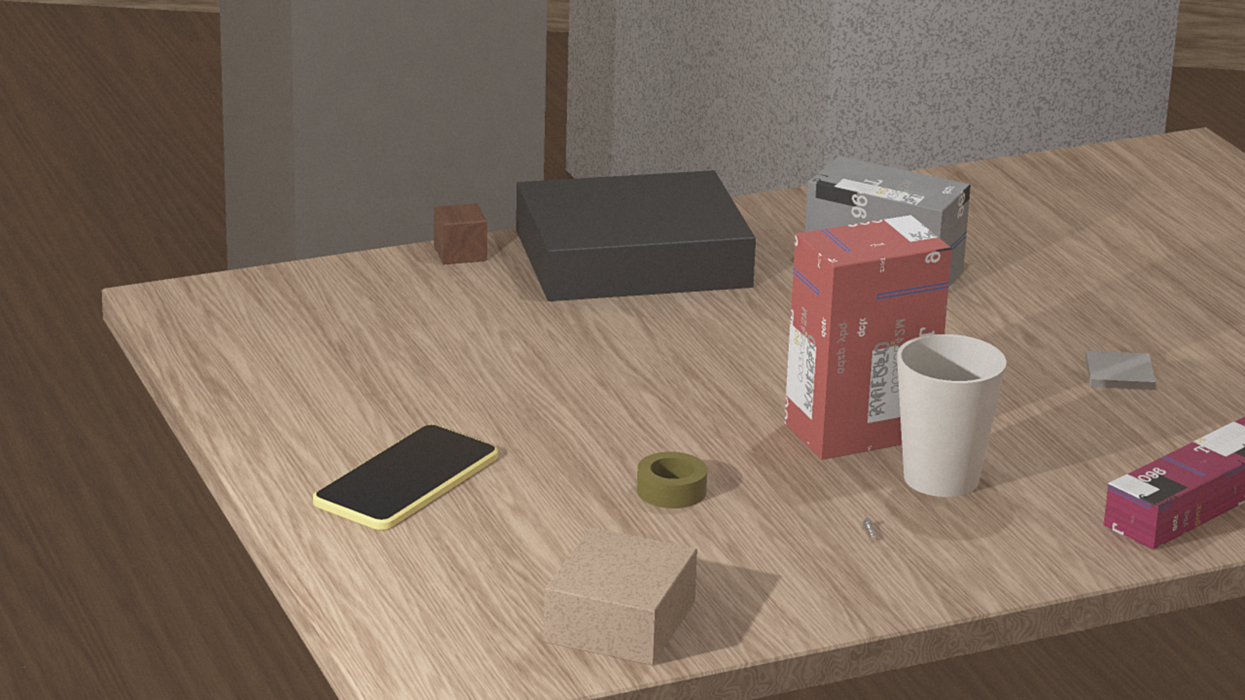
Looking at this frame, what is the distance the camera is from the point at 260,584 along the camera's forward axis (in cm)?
371.1

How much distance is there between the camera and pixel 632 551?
2.129m

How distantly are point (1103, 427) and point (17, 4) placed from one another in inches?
133.02

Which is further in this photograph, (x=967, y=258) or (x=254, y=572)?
(x=254, y=572)

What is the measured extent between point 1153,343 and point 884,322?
32.2 centimetres

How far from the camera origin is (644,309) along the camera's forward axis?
2.562 m

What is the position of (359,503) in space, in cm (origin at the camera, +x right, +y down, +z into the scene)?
(-18.6, 10.8, 224.7)

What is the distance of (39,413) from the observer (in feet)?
13.379

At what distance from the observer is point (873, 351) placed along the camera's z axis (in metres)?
2.317

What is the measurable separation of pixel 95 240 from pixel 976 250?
2152 mm

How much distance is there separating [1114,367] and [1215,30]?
290.8 cm

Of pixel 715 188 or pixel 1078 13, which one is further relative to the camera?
pixel 1078 13

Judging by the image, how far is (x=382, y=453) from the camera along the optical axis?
7.590ft

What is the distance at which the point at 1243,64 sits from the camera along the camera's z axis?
5290 mm

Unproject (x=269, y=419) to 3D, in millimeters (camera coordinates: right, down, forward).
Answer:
(-264, 52, 2374)

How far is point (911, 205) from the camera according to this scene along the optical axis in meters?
2.566

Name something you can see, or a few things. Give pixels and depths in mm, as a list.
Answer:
- cup (946, 410): 2255 mm
- box (859, 329): 2303 mm
